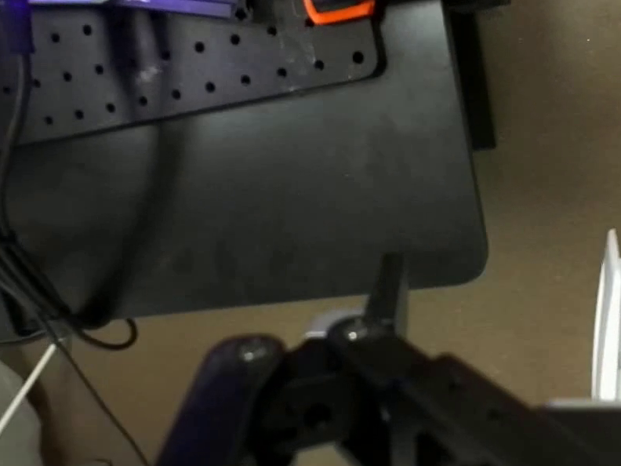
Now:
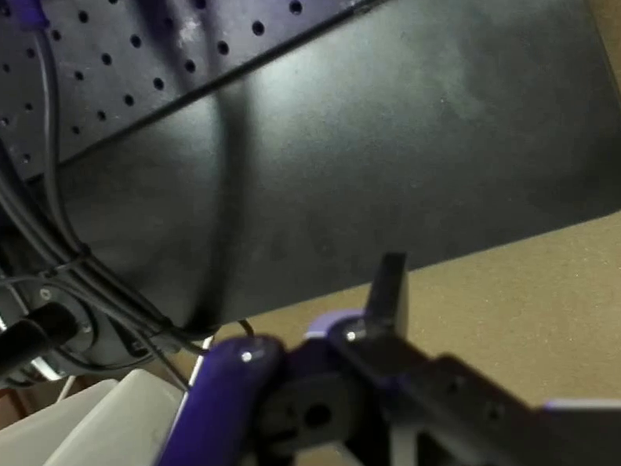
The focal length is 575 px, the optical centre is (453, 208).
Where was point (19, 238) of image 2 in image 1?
out of view
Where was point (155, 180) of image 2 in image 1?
[84, 183]
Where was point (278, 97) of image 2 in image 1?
[212, 141]
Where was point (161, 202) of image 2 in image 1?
[84, 203]
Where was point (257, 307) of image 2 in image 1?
[150, 310]
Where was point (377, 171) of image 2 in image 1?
[284, 217]
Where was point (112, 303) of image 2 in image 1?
[22, 286]
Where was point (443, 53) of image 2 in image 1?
[354, 140]
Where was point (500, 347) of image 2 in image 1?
hidden
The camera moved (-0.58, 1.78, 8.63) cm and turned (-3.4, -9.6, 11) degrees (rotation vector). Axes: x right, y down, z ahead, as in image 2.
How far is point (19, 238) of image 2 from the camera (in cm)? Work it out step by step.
Match in image 1: out of view, so can't triangulate
Depth by eye: about 40.0 cm
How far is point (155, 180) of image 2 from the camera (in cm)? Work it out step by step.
Match in image 1: (84, 183)
Lens distortion: small
Without the rotation = (84, 183) rotated by (3.4, 9.6, -11) degrees = (206, 209)
Disparity in x = 206 - 155 = 51 px
Pixels from centre = 206 - 453 = -247 px
Depth = (focal length * move right - pixels from centre * move ahead) / disparity = (575 * (-0.58) - (-247) * 8.63) / 51 = (-333.5 - (-2131.61)) / 51 = 1798.11 / 51 = 35.3 cm
